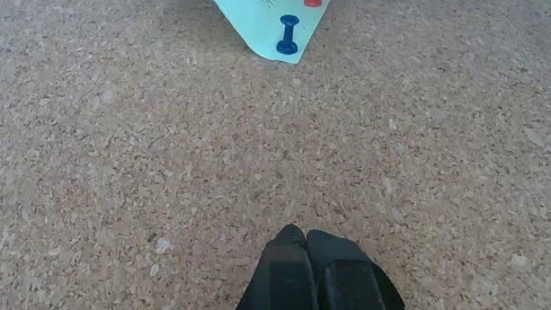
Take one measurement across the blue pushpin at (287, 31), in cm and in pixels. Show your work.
Real size: about 1.3 cm
Edges: (286, 54), (289, 15)
Apparent size = sqrt((289 - 286)^2 + (54 - 15)^2) = 39 px
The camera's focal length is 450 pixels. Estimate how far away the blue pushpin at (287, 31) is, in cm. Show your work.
Distance from the camera = focal length * real size / apparent size = 450 * 1.3 / 39 = 15.0 cm
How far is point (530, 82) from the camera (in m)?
0.14
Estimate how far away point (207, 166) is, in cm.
12.4
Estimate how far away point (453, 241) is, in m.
0.11
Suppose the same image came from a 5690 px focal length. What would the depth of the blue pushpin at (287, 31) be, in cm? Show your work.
Distance from the camera = focal length * real size / apparent size = 5690 * 1.3 / 39 = 189.7 cm
